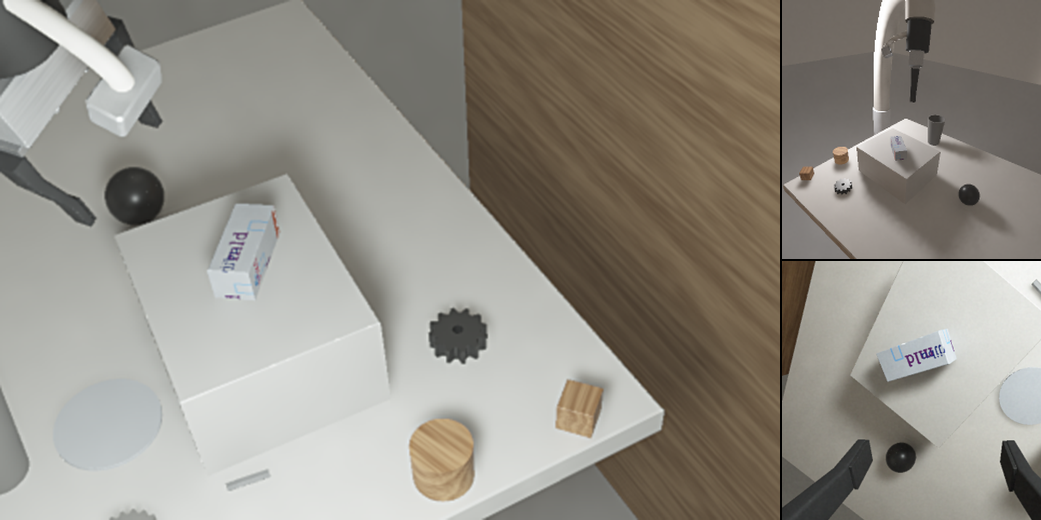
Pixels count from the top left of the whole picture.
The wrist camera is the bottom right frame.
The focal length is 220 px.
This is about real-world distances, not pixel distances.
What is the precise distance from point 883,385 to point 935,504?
0.323 m

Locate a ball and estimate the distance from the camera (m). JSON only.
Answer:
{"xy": [900, 457], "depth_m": 0.406}

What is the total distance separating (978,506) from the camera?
16.85 inches

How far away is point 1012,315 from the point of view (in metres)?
0.221

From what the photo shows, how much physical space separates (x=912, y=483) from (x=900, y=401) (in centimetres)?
26.1

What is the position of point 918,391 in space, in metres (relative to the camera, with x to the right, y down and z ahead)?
(0.011, 0.002, 0.294)

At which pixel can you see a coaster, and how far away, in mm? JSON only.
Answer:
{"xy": [1031, 396], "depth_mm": 319}

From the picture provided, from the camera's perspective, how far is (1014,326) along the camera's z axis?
0.729 feet

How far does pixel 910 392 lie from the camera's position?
0.300 m

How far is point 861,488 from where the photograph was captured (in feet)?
1.845

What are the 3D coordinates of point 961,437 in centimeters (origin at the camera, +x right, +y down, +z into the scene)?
(9.3, 8.9, 39.8)

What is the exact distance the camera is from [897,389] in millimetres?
307

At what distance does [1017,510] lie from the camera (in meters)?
0.391

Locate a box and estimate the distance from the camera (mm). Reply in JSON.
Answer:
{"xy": [917, 355], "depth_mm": 243}

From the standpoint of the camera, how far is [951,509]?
46.1cm
